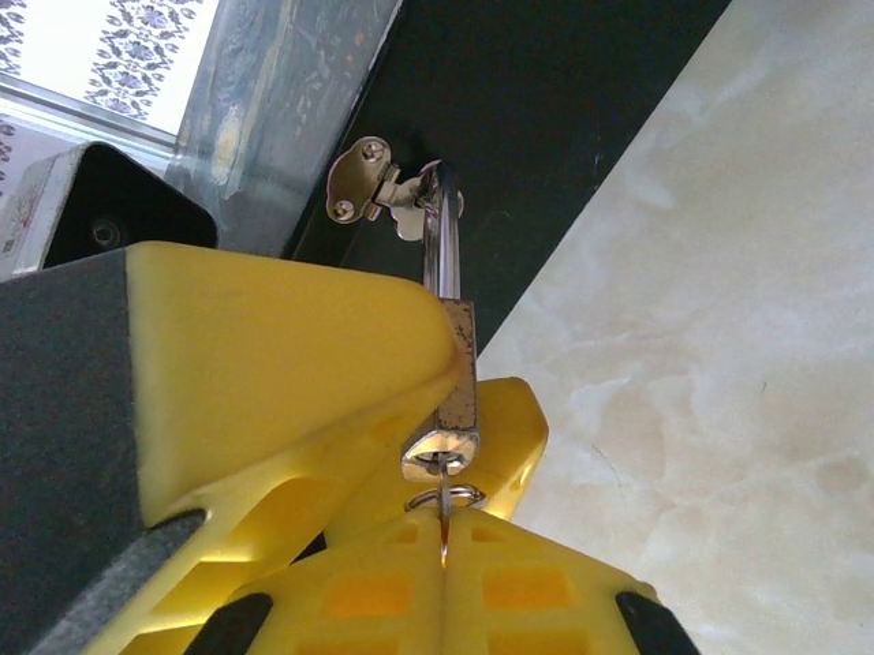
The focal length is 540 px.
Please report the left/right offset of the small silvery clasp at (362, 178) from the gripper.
18 mm to the left
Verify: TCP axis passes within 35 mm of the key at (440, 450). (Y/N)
Y
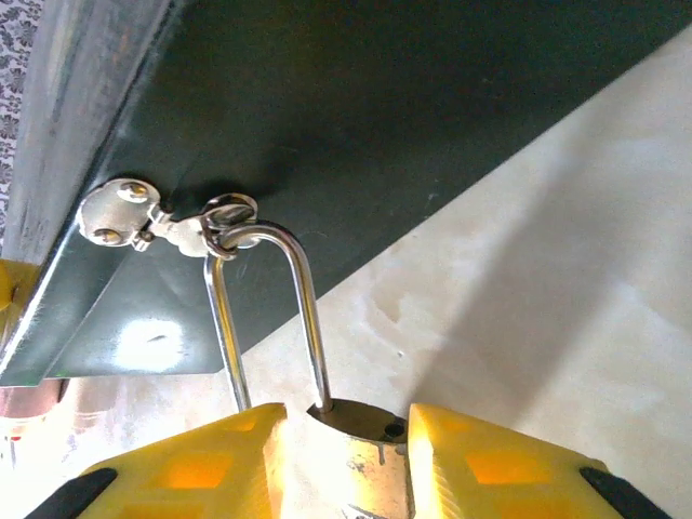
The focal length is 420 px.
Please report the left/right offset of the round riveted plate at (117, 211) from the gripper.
47 mm to the left
